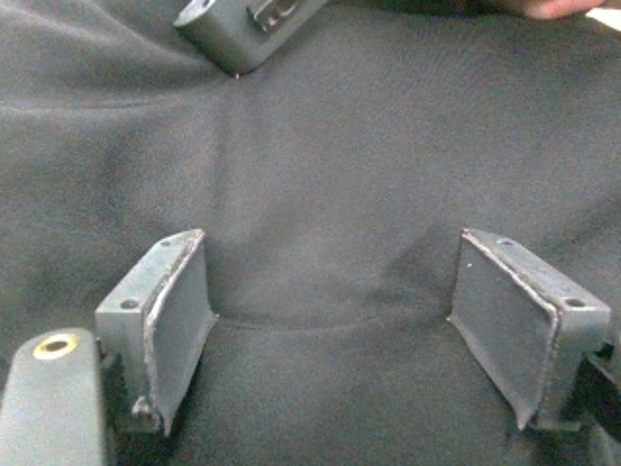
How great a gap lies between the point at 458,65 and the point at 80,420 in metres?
0.18

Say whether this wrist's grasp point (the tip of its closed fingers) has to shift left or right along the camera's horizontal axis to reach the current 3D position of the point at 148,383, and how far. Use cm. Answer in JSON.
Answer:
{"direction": "left", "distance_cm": 3.1}

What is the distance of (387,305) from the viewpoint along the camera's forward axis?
0.363ft

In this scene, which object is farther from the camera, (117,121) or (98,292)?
(117,121)

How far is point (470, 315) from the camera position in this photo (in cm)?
10.1

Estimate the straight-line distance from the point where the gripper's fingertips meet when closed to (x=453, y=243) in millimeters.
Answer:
39

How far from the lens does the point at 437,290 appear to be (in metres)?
0.12

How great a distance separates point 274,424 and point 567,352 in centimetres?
5.7

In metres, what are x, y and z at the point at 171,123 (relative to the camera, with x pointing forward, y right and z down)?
(0.158, -0.053, -0.042)

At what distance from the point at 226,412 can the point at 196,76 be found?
134mm

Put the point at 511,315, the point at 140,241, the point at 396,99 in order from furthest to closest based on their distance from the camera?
the point at 396,99 → the point at 140,241 → the point at 511,315

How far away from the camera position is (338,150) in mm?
158

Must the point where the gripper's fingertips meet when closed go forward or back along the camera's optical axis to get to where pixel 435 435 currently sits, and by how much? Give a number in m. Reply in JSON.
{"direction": "back", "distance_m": 0.025}

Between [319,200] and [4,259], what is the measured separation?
90 millimetres

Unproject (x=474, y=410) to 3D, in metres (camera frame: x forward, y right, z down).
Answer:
(0.092, 0.035, 0.038)

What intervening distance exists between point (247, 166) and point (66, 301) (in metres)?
0.07

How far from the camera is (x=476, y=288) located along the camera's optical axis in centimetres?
9.7

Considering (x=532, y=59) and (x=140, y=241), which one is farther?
(x=532, y=59)

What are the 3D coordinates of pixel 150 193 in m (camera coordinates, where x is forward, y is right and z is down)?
(0.134, -0.052, -0.013)

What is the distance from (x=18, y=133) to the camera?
13.4 centimetres

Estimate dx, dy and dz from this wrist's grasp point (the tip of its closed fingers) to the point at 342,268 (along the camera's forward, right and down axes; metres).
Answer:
(0.003, 0.004, 0.002)

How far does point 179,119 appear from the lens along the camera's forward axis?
160 millimetres

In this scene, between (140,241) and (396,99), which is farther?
(396,99)

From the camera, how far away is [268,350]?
0.10 meters

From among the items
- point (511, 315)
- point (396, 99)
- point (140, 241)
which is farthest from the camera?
point (396, 99)

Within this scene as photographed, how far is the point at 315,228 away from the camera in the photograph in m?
0.13

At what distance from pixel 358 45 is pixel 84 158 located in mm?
121
